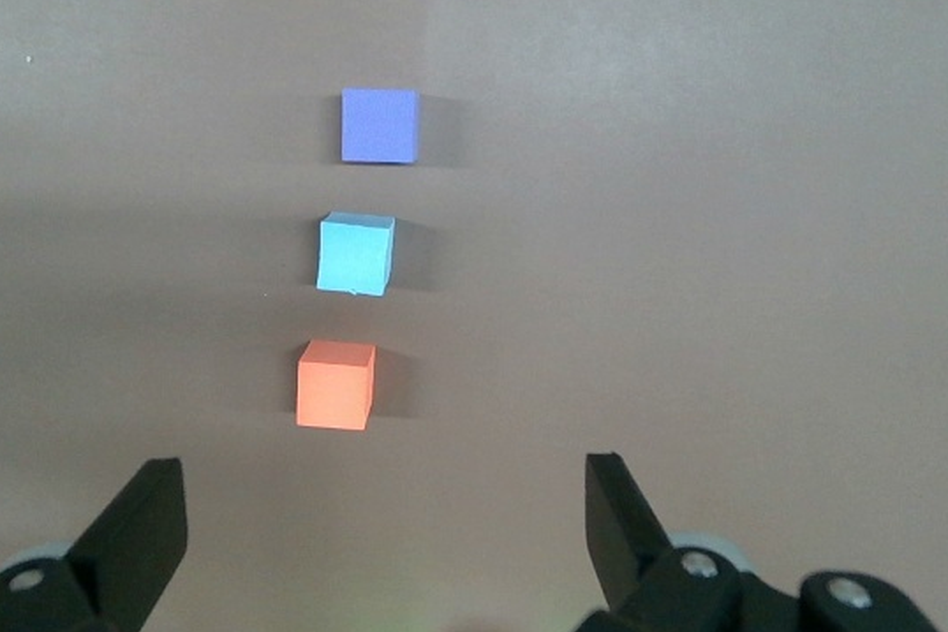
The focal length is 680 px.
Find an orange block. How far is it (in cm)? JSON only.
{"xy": [333, 370], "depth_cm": 60.1}
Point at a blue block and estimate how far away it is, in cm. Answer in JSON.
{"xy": [377, 118], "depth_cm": 56.4}
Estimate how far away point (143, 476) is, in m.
0.153
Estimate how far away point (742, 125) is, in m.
0.605
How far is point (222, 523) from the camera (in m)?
0.694
